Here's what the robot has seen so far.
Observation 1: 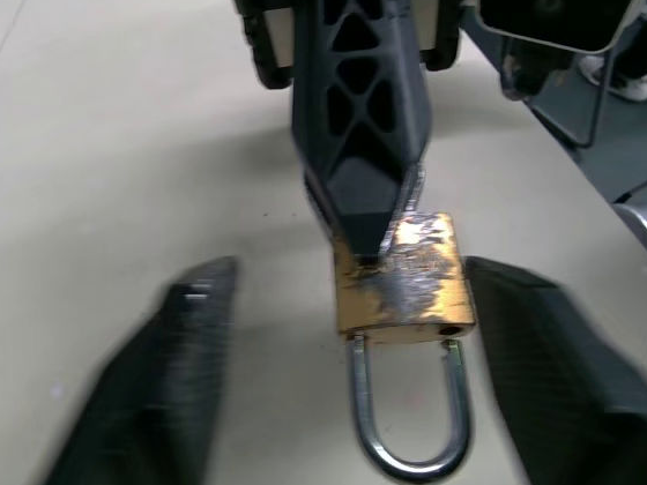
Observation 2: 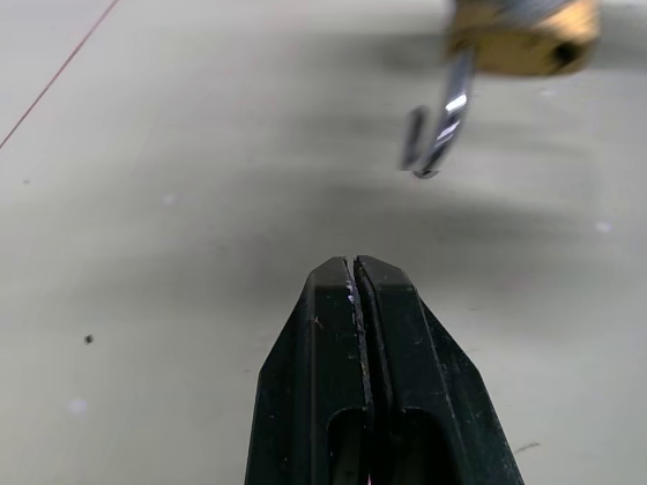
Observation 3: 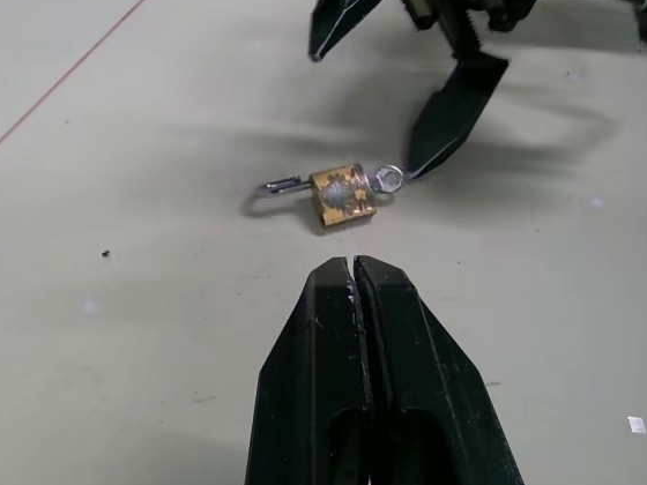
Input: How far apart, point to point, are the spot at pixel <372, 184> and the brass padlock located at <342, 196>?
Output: About 2.0 centimetres apart.
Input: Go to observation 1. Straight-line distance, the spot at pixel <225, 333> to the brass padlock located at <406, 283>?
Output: My estimate is 3.9 centimetres.
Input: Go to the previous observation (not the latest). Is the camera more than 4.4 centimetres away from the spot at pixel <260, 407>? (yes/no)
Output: yes
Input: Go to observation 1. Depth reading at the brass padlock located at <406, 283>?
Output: Maybe 9.6 centimetres.
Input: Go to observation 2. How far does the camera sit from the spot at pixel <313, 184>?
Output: 20.3 centimetres from the camera.
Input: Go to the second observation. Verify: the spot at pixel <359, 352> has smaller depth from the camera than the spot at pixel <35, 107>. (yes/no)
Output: yes
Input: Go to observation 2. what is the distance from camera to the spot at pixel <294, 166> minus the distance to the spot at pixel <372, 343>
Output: Something like 14.2 centimetres.
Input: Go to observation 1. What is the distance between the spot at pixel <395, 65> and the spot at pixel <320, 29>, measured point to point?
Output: Approximately 1.9 centimetres.
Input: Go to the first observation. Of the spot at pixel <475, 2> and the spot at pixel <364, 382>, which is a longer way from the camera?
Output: That's the spot at pixel <475, 2>.
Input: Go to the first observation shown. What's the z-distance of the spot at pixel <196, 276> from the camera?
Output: 9.2 centimetres.
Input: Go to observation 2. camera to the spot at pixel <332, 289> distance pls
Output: About 7.7 centimetres.
